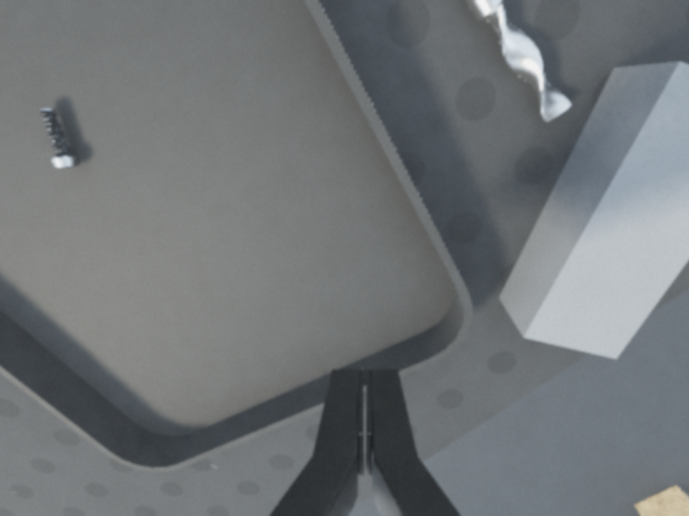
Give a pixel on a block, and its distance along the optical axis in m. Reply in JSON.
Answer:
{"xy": [638, 201], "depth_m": 0.127}

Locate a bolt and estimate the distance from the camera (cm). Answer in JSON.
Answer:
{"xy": [58, 141], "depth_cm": 15.6}

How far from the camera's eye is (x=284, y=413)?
203mm

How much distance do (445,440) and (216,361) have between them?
0.16 m

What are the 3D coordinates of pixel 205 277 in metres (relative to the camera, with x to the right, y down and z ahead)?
(-0.071, 0.010, 0.188)

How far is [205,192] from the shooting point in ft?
0.55

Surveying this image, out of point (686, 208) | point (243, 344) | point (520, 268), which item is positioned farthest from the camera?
point (243, 344)

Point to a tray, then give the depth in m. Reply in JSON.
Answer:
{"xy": [165, 215], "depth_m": 0.175}

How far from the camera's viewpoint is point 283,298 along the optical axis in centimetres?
19.1

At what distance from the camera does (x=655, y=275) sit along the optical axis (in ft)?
0.46

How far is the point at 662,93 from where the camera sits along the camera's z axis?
0.367ft

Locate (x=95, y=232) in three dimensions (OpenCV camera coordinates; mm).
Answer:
(-121, -12, 181)

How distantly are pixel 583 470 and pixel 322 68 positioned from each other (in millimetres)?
1865

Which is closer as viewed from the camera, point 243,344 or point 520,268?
point 520,268

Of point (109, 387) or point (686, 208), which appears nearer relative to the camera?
point (686, 208)

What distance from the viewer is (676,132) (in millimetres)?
116

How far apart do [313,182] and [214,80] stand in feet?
0.18

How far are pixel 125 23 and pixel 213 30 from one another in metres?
0.03

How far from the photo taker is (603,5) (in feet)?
0.43

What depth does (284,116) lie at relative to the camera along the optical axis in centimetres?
15.2
